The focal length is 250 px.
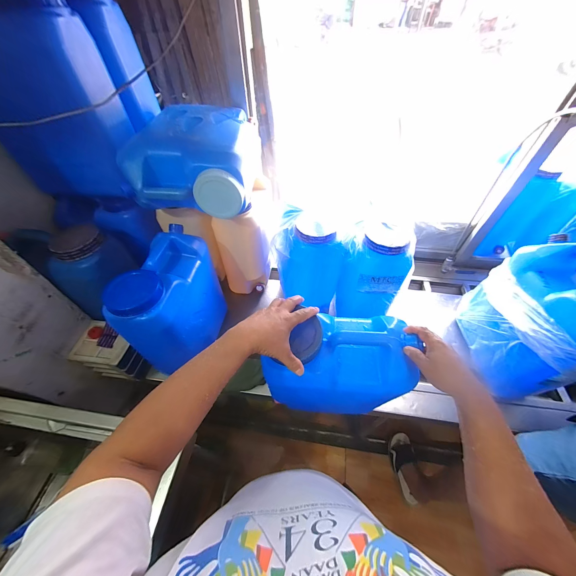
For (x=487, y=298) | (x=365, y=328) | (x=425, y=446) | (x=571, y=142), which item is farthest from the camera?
(x=425, y=446)

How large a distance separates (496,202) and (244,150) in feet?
3.193

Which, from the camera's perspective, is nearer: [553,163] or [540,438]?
[540,438]

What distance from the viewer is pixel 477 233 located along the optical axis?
1098mm

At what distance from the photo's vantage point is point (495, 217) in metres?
1.024

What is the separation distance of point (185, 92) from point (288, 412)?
1.763 meters

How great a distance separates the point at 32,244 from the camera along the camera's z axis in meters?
0.765

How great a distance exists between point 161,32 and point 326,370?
152.2 centimetres

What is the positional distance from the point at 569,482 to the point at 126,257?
1349 millimetres

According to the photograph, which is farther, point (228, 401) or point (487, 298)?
point (228, 401)

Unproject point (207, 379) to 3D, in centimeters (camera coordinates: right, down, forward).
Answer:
(-11.6, 13.1, 35.4)

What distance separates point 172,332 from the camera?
622 millimetres

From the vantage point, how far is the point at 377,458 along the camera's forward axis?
4.215ft

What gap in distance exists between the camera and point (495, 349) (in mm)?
782

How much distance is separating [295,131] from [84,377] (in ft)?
5.345

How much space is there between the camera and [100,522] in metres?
0.222

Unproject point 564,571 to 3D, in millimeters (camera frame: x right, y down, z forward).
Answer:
(286, 293, 256)

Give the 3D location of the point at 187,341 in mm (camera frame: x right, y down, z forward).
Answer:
(-281, 148, 693)

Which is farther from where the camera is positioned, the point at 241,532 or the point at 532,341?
the point at 532,341

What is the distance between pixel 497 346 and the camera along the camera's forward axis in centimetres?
77.7

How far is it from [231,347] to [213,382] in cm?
5.4

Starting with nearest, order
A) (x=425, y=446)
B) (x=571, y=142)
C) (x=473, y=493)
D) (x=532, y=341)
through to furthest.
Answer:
(x=473, y=493) < (x=532, y=341) < (x=571, y=142) < (x=425, y=446)

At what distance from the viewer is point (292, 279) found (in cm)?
83.7
